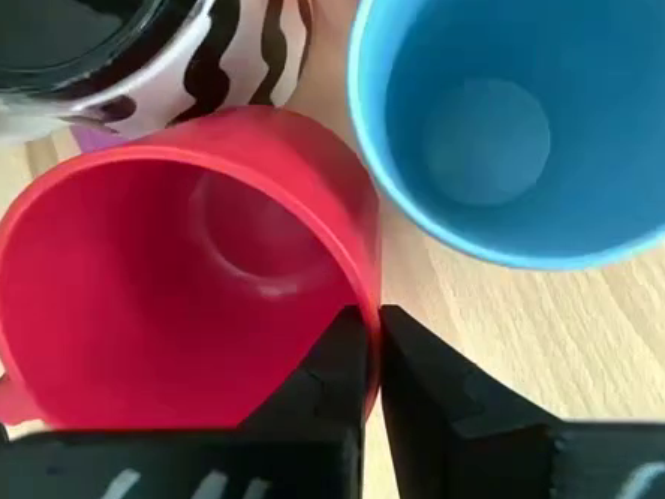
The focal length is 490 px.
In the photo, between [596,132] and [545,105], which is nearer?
[596,132]

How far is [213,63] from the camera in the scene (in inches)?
5.33

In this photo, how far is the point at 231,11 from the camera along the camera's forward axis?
12.6 centimetres

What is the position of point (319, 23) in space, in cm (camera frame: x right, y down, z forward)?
(-0.5, -9.4, 19.9)

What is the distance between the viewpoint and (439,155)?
0.638 feet

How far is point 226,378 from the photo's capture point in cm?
14.0

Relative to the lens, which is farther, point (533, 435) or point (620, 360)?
point (620, 360)

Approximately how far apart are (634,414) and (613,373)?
0.70 inches

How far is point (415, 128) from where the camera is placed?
0.19 meters

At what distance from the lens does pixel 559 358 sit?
19.3 cm

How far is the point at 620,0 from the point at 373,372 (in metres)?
0.10

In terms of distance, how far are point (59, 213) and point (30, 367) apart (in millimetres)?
35

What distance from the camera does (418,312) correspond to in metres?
0.20

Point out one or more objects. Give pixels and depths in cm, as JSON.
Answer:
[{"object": "red mug", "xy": [172, 273], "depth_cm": 15.3}, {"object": "blue cup", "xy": [545, 108], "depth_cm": 18.2}]

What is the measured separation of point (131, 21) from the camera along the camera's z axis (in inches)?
4.33

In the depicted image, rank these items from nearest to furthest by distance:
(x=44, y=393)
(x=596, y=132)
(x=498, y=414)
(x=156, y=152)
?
1. (x=498, y=414)
2. (x=156, y=152)
3. (x=44, y=393)
4. (x=596, y=132)

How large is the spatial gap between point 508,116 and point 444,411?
0.509 feet

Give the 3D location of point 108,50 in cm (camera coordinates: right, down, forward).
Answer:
(-5.2, -4.6, 11.1)
